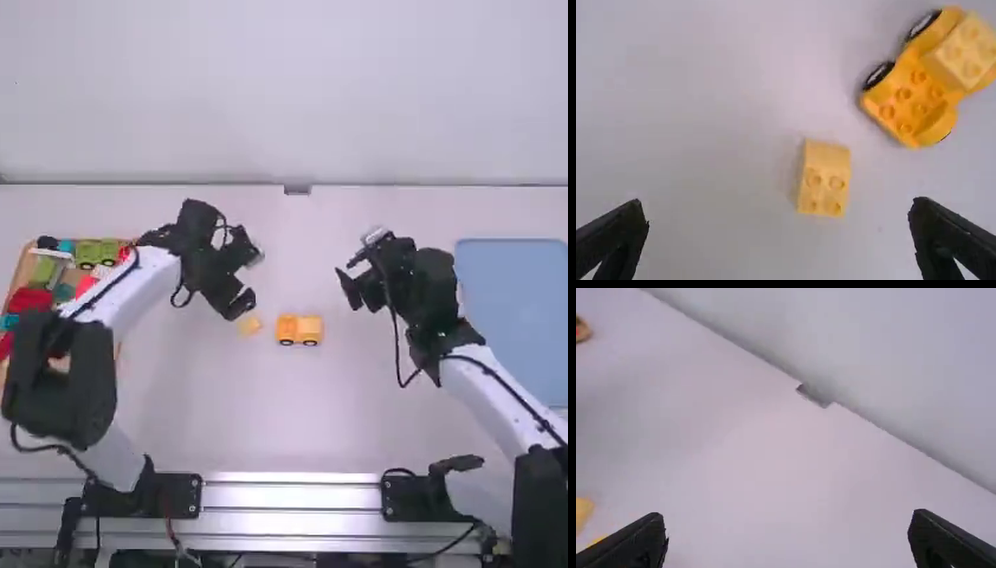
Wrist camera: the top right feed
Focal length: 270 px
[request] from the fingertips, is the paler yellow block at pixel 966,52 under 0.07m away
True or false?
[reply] false
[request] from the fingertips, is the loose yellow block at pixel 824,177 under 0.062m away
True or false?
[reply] false
